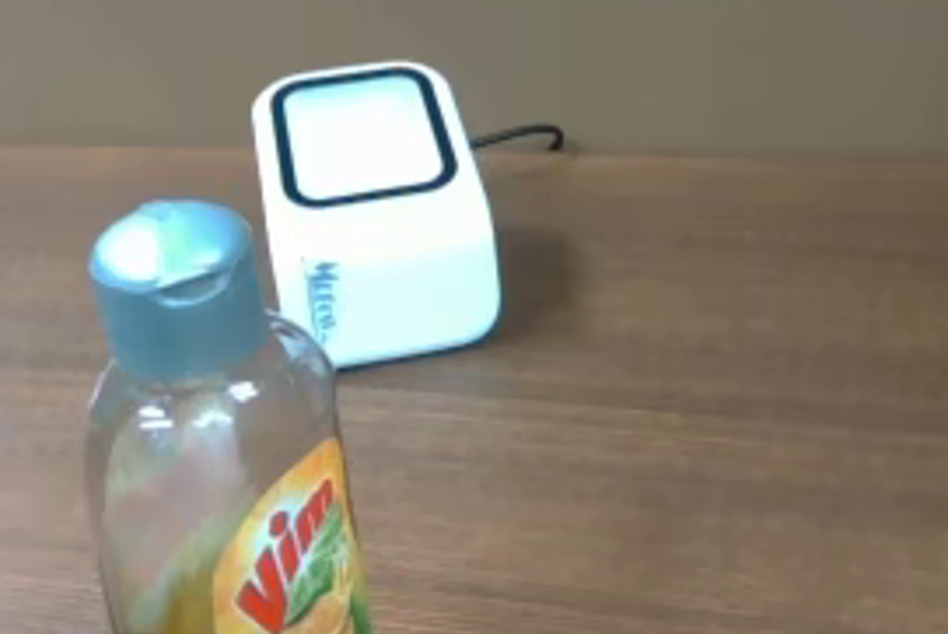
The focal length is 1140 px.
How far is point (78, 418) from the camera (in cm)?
44.6
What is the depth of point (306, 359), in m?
0.25
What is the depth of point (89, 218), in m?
0.61
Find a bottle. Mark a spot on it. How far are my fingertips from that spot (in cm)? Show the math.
Where the fingertips would meet: at (507, 603), depth ≈ 9.5 cm
Bottle: at (215, 436), depth ≈ 22.9 cm
Forward = object depth - fingertip depth = 22.9 - 9.5 = 13.4 cm
Right of the fingertips ≈ -5.9 cm
Down from the fingertips ≈ 1.5 cm
Total distance = sqrt(forward^2 + right^2 + down^2) = sqrt(13.4^2 + (-5.9)^2 + 1.5^2) = 14.7 cm
